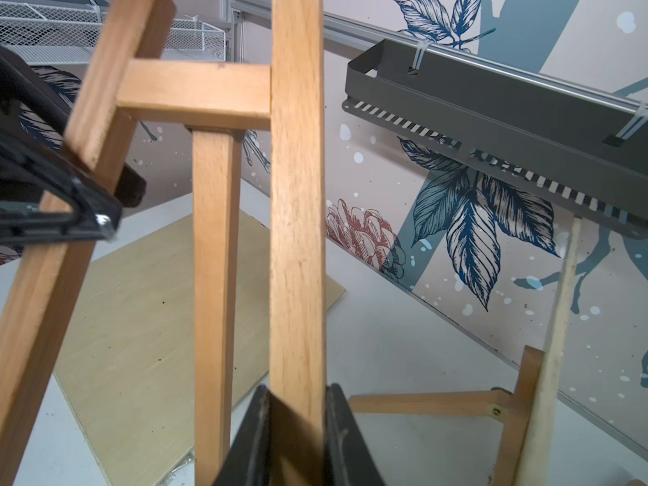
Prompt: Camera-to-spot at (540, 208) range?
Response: ~50.0cm

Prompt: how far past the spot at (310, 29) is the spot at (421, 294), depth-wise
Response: ~58.9cm

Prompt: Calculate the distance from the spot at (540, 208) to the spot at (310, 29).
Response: ~54.4cm

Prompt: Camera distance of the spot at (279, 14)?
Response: ~9.8cm

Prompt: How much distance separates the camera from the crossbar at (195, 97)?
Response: ~10.2cm

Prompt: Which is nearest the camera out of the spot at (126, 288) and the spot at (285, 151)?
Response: The spot at (285, 151)

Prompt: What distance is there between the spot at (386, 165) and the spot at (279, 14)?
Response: ~54.4cm

